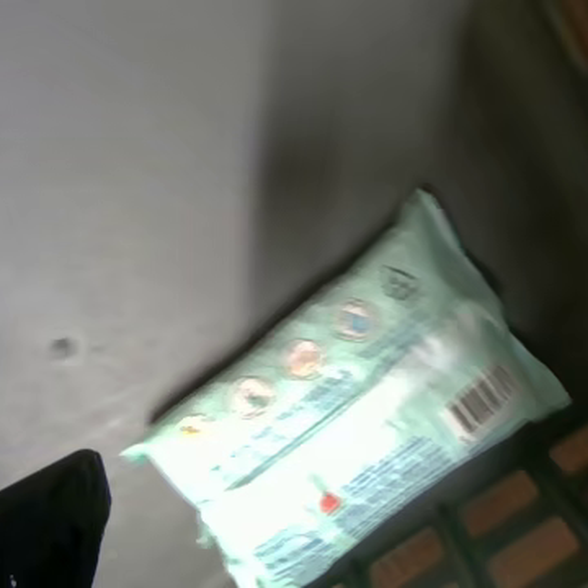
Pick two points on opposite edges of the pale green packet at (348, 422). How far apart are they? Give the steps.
Physical size ~ 11.6 cm
Endpoints: (215, 539), (495, 295)
Size in pixels = sqrt((495 - 215)**2 + (539 - 295)**2) = 371 px
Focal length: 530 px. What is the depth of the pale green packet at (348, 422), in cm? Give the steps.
Distance = focal length * physical size / size in pixels = 530 * 11.6 / 371 = 16.6 cm
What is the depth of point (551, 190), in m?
0.172
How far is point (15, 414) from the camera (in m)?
0.171
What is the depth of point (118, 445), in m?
0.176
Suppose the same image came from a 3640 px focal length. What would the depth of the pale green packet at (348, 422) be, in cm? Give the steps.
Distance = focal length * physical size / size in pixels = 3640 * 11.6 / 371 = 113.8 cm
